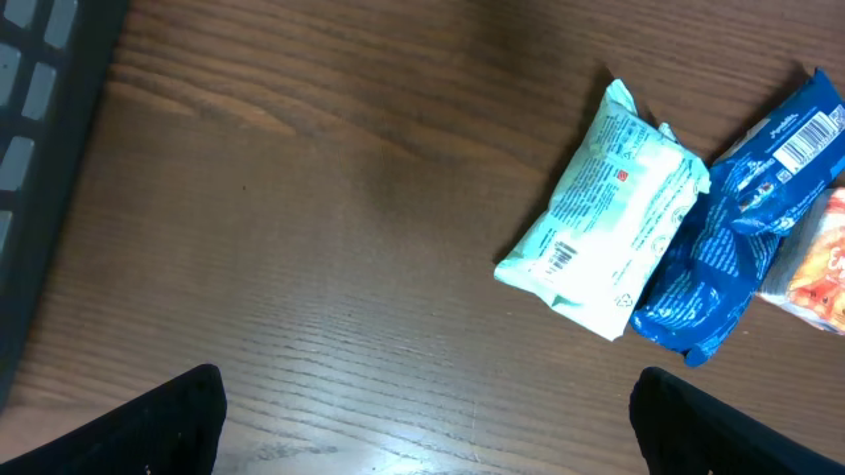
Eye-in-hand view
Horizontally, the blue packet at column 782, row 164 is offset from the gripper to the right.
The approach-axis offset between the TCP and the blue packet at column 782, row 164 is 16.8 cm.
